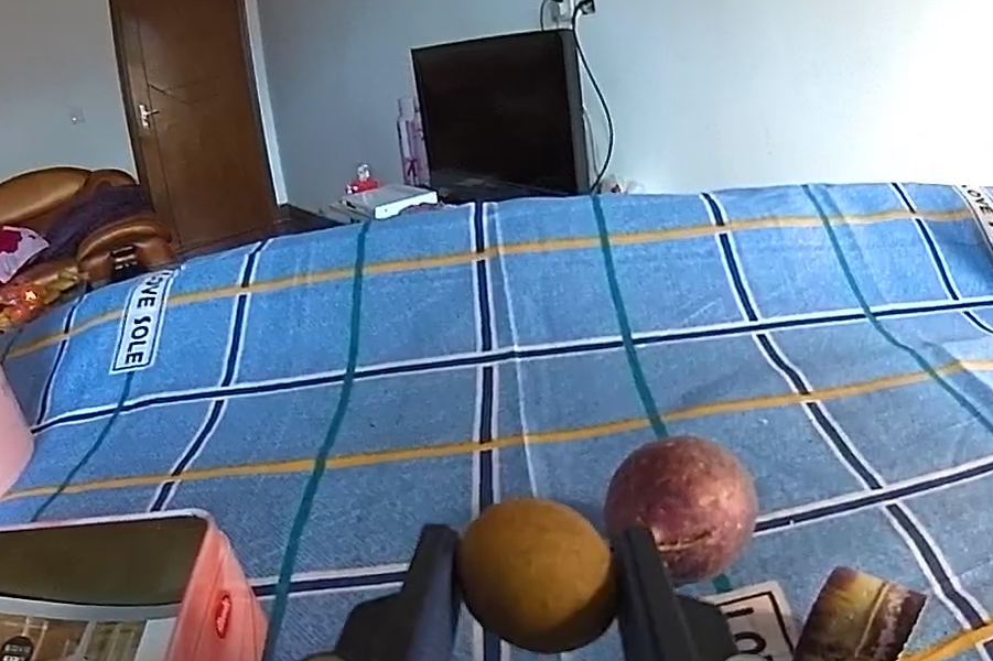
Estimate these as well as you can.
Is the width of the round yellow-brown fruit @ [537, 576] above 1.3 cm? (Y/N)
Y
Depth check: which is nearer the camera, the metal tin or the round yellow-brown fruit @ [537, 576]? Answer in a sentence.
The closer one is the round yellow-brown fruit.
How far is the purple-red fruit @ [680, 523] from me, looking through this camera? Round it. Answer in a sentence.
It's roughly 20 cm from the lens.
